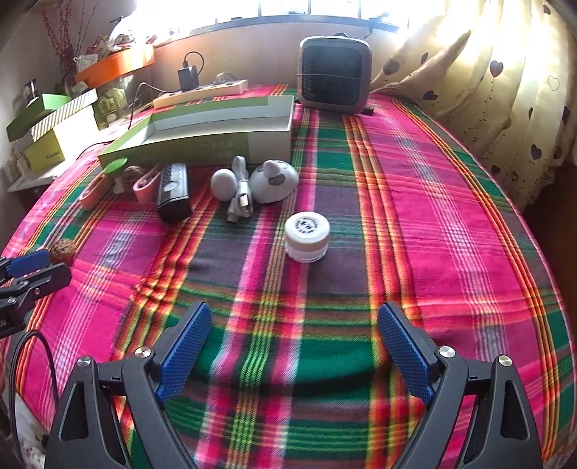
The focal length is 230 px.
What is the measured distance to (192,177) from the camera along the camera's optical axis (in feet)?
0.702

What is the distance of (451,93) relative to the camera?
0.425 meters

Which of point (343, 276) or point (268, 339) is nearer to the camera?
point (268, 339)

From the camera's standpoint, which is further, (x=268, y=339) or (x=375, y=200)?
(x=375, y=200)

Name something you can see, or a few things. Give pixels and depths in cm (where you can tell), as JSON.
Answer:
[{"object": "white cable", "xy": [239, 193]}, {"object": "small white jar", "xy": [307, 237], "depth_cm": 13.1}]

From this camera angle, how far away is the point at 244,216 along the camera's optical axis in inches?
6.54

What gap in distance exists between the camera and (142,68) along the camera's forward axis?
0.492 meters

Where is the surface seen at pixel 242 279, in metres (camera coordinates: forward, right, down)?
(0.135, -0.027, 0.026)

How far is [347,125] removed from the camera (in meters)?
0.301

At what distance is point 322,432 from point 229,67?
2.583 ft

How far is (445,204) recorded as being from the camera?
18.1cm

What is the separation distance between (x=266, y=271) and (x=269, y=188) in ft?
0.214

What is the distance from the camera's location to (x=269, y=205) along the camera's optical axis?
0.180 meters

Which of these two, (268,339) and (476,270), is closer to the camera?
(268,339)

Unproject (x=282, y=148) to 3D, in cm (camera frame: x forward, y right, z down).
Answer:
(20.8, -0.5, -8.0)

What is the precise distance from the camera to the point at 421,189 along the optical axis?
0.195 m

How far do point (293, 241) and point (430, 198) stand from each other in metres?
0.145

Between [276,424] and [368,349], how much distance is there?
5.8 centimetres
